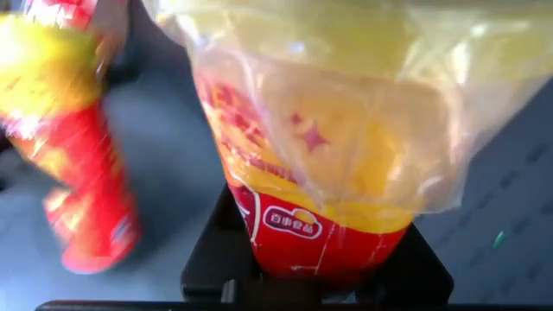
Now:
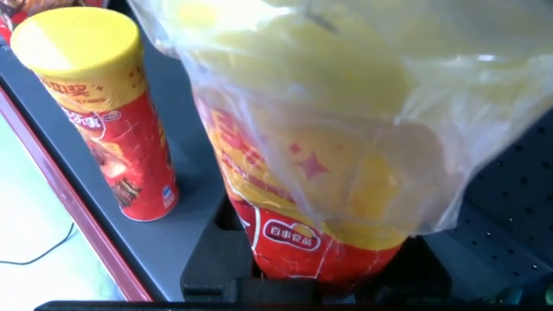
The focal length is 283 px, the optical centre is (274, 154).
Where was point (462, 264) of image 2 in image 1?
out of view
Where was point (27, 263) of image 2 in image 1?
out of view
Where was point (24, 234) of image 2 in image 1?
out of view
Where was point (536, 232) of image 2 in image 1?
out of view
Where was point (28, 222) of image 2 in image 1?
out of view
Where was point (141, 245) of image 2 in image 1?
out of view
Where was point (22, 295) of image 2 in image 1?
out of view
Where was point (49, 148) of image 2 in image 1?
out of view
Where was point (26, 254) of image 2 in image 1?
out of view
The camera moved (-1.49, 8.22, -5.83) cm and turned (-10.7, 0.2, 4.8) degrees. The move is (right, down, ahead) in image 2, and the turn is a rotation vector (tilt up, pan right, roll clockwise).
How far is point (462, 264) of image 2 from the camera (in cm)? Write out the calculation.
Same point in image 1: out of view, so can't triangulate
Depth ≈ 35.2 cm
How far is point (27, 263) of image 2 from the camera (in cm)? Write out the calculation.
Same point in image 1: out of view, so can't triangulate
Depth ≈ 127.2 cm
